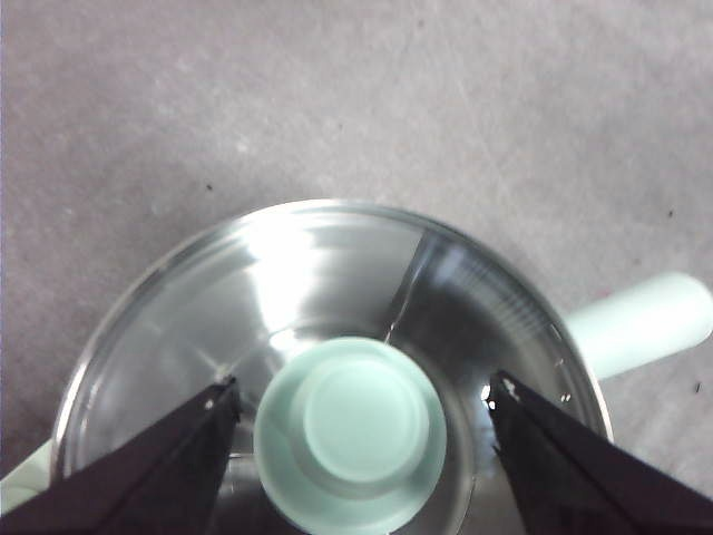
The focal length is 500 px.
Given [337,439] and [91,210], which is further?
[91,210]

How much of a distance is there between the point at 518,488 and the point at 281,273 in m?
0.104

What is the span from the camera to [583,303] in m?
0.330

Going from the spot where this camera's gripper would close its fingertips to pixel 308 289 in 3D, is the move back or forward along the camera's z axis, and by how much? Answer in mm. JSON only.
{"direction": "forward", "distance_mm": 59}

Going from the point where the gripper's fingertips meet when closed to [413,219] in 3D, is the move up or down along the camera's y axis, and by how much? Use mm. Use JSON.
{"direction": "up", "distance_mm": 47}

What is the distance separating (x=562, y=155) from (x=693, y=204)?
0.329 feet

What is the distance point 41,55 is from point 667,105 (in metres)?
0.479

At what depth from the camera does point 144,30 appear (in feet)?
1.268

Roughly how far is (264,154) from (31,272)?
0.526 feet

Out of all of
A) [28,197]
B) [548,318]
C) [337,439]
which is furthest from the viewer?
[28,197]

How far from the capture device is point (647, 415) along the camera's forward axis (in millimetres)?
305

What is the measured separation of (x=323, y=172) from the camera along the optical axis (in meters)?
0.351

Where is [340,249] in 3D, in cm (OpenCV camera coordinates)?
(-0.9, -0.7, 18.0)

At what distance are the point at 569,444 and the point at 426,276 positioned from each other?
0.325 feet

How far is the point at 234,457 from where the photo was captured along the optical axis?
15.7 centimetres

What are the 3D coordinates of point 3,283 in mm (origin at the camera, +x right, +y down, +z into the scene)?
(-213, 9, 300)

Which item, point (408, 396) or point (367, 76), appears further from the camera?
point (367, 76)

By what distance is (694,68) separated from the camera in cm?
42.4

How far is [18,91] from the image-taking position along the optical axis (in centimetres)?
35.4

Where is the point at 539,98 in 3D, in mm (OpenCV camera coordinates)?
(136, -132, 395)

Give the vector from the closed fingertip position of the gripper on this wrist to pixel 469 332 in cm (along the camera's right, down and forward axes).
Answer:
(3.6, -0.7, 5.4)

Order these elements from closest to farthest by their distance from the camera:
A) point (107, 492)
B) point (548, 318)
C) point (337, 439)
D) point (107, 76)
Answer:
point (107, 492)
point (337, 439)
point (548, 318)
point (107, 76)

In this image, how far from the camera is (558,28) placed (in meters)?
0.428

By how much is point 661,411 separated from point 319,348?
26.9 cm

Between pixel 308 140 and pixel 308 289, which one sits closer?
pixel 308 289

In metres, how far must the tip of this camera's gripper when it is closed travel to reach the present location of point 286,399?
0.021

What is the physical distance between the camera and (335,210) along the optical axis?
177mm
